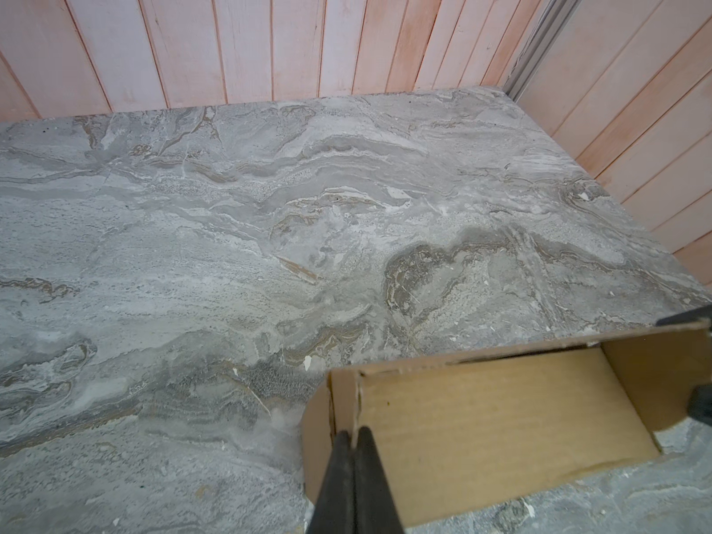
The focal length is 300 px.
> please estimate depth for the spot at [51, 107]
34.7 cm.
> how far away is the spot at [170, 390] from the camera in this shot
23.6 cm.
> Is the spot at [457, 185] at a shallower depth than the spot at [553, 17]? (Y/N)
Y.
